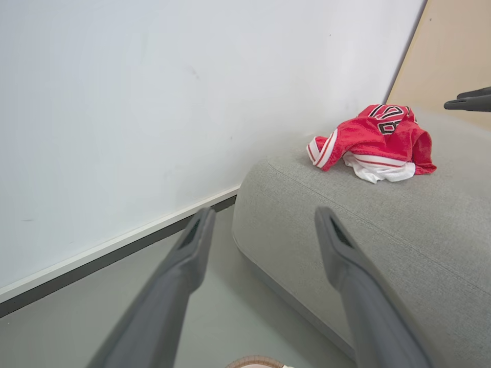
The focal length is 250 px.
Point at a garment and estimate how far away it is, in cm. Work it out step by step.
Position in the image: (381, 142)
Edge pixels: (309, 156), (429, 135)
Size in the image = √((429 − 309)² + (156 − 135)²) = 122 px
Actual size ≈ 20.1 cm
Distance = focal length × actual size ÷ size in the image = 250 × 20.1 ÷ 122 = 41.2 cm
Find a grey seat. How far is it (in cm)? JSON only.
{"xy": [449, 229], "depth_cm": 35.7}
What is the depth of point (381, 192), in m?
0.41
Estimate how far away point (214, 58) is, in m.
0.54
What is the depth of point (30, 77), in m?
0.34
